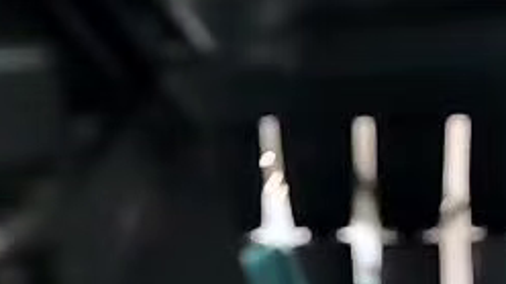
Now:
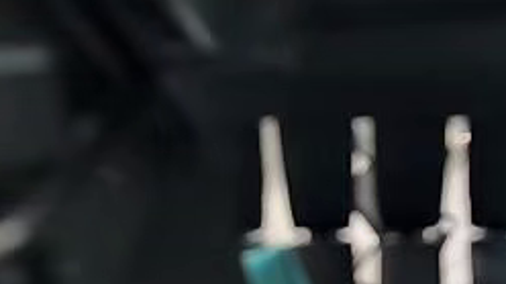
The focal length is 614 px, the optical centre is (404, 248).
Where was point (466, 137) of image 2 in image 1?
on the gripper
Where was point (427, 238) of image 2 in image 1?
on the gripper
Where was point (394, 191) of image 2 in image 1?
on the gripper
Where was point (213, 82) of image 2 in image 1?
on the gripper
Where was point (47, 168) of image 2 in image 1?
on the gripper
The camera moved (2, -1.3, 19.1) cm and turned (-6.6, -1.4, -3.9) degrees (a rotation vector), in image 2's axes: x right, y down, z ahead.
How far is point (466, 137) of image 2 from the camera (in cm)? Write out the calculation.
Match in image 1: it moves with the camera, so can't triangulate
Depth by eye: about 11.9 cm
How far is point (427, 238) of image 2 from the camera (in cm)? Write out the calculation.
Match in image 1: it moves with the camera, so can't triangulate
Depth by eye: about 14.5 cm
